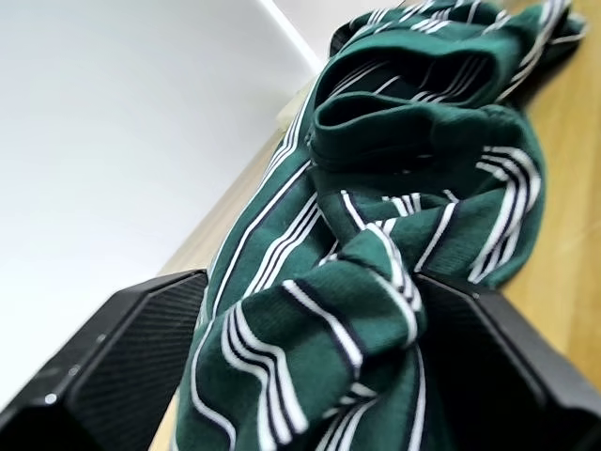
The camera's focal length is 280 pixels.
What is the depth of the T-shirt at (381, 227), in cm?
12.9
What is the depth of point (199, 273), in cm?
8.6
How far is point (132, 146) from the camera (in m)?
0.57
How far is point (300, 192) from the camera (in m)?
0.15
